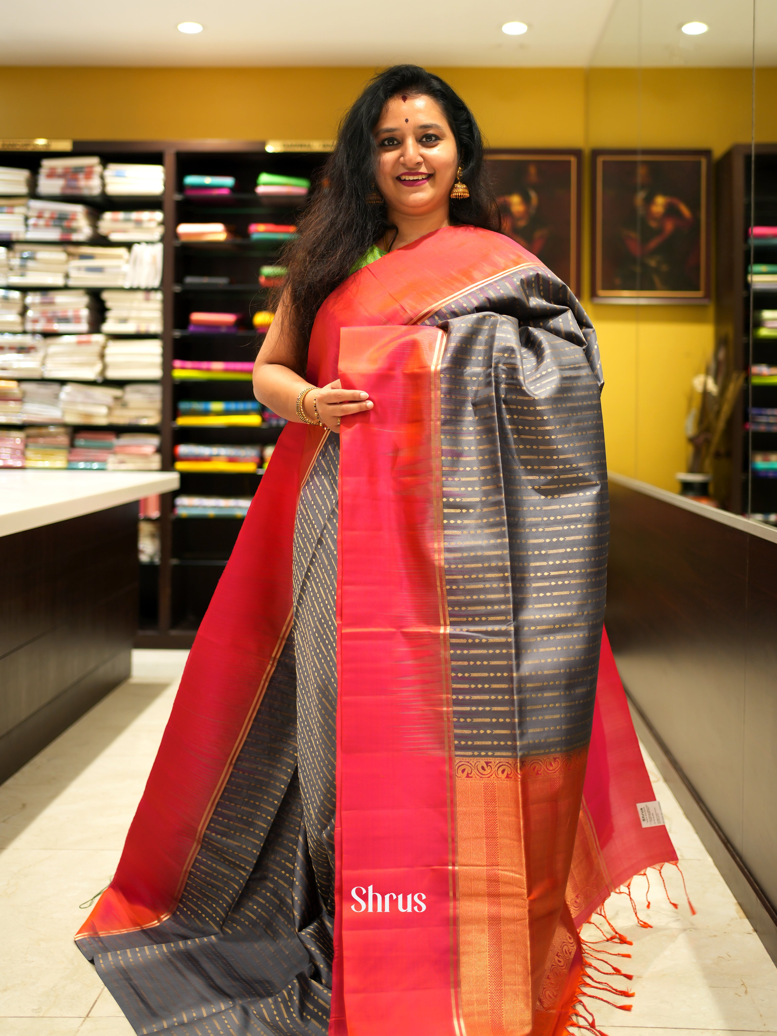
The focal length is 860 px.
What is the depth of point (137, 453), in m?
4.28
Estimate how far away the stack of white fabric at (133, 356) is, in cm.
421.9
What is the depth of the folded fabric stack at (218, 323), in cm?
422.3
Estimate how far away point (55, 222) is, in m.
4.12
